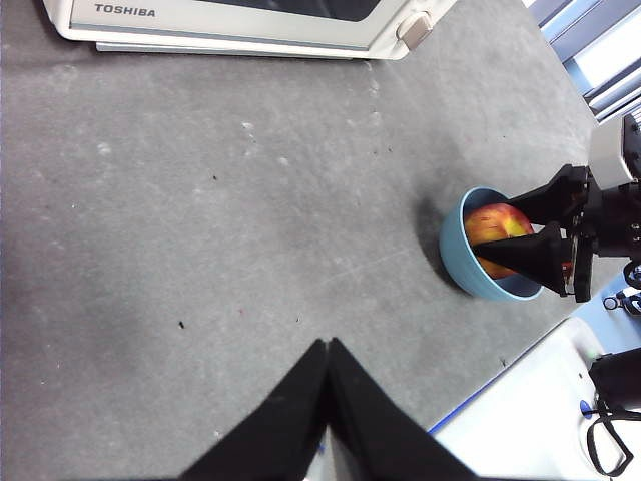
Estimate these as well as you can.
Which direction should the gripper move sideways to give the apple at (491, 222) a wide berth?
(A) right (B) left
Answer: (B)
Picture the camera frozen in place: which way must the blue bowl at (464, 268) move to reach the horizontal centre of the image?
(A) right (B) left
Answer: (B)
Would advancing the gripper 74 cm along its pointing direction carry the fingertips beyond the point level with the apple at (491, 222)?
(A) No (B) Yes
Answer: (B)
